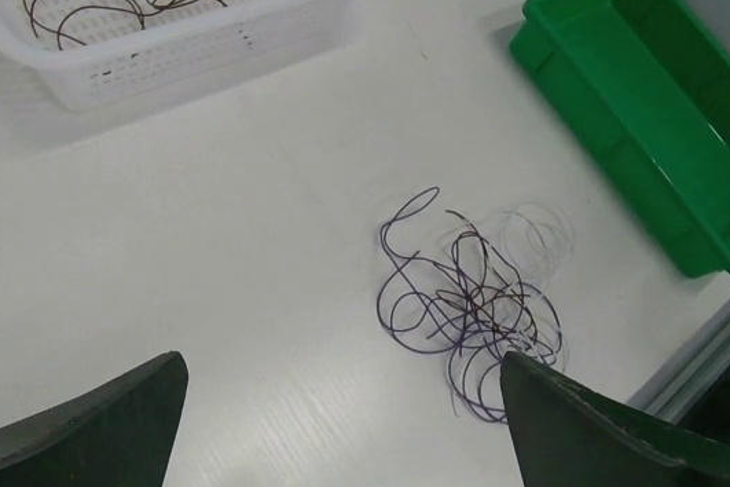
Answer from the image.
Distance, please: fingertips to the white basket at (283, 4).
A: 107.2 cm B: 22.3 cm C: 37.7 cm D: 63.5 cm
Answer: C: 37.7 cm
